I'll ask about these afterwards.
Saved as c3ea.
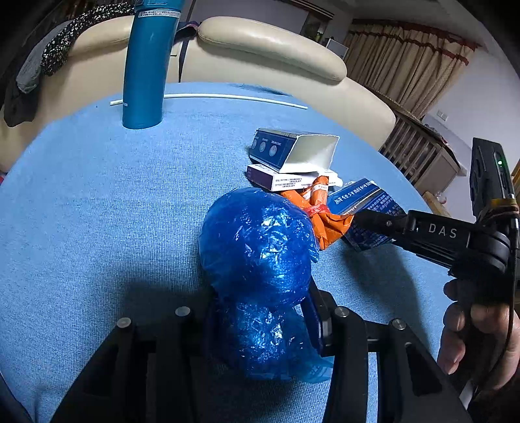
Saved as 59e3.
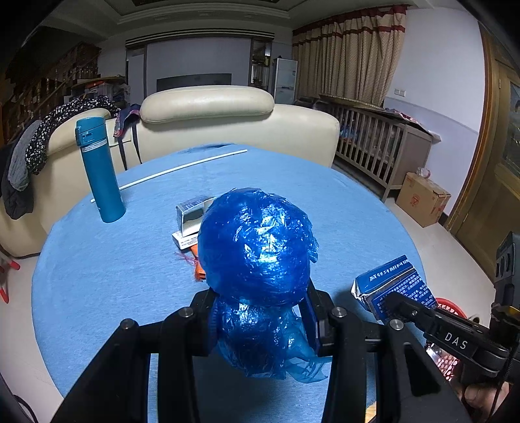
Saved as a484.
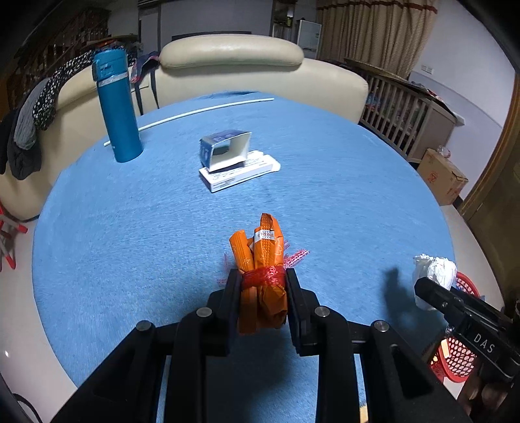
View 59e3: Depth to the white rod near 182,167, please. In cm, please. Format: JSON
{"estimate_cm": 57.0}
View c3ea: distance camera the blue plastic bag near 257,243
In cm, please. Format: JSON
{"estimate_cm": 8.4}
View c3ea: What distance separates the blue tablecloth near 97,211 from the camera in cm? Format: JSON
{"estimate_cm": 12.7}
